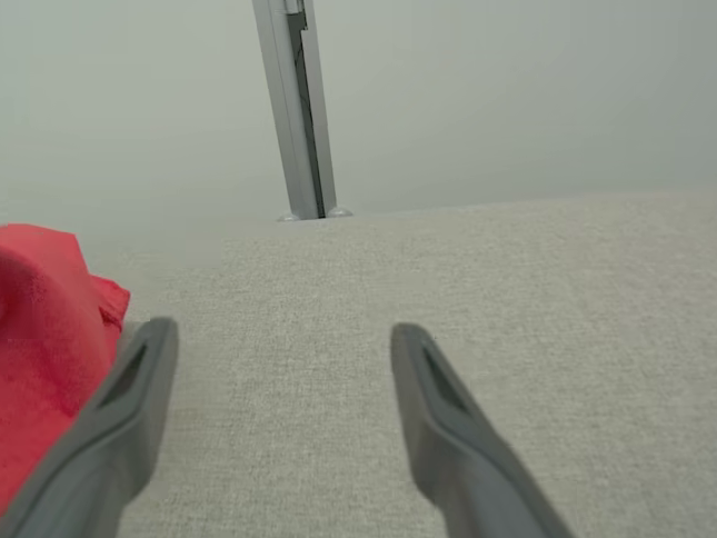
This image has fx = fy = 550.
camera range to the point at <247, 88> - 67.5 cm
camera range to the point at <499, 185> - 72.5 cm
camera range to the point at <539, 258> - 34.6 cm
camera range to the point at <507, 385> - 24.8 cm
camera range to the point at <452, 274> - 33.8 cm
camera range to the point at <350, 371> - 26.2 cm
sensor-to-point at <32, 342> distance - 18.8 cm
